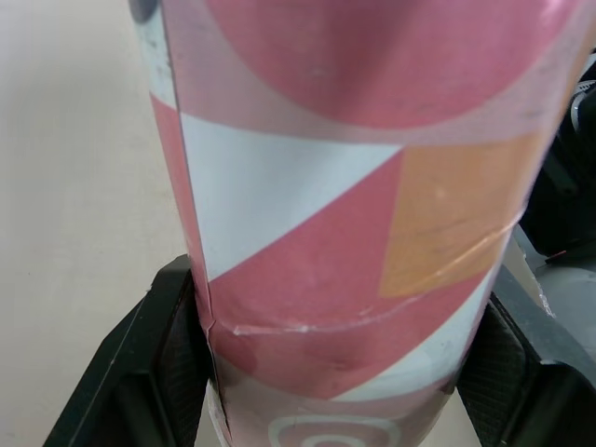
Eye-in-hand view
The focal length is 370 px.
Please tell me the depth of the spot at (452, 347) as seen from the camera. Somewhere near 6 cm.
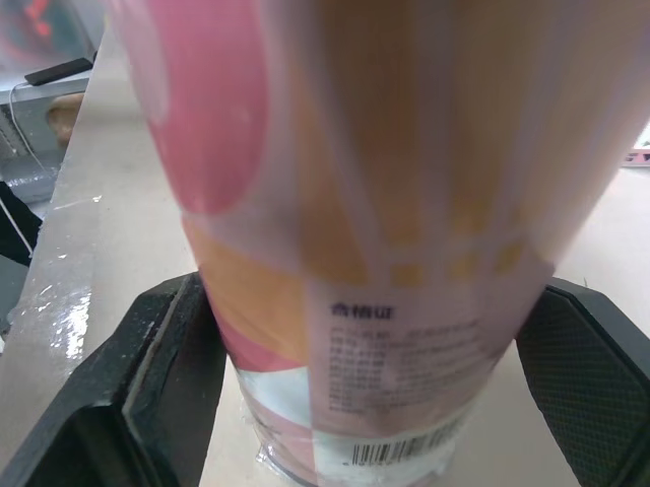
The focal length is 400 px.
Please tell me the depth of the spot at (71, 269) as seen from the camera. Somewhere near 16 cm.
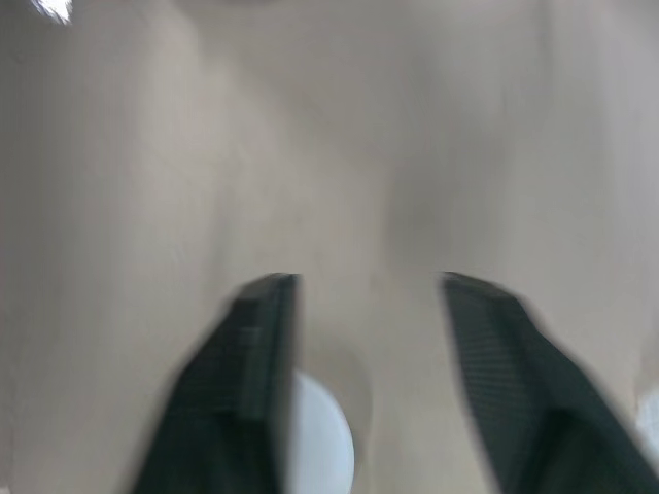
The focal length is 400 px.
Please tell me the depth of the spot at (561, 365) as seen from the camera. Somewhere near 6 cm.
